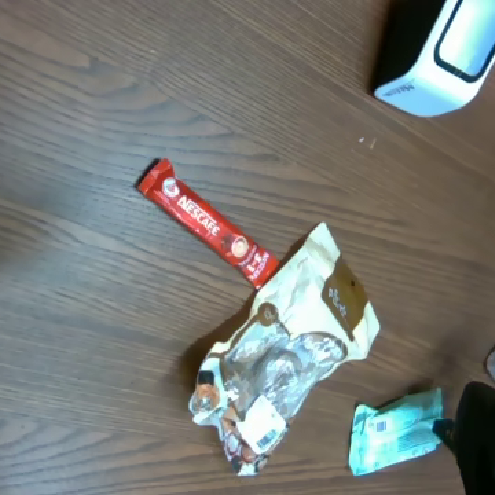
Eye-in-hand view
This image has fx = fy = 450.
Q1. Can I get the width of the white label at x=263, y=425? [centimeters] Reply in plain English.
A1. To grasp the white label at x=263, y=425, the gripper must open about 3.9 centimeters.

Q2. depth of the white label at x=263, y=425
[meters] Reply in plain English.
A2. From the lens, the white label at x=263, y=425 is about 0.417 meters away.

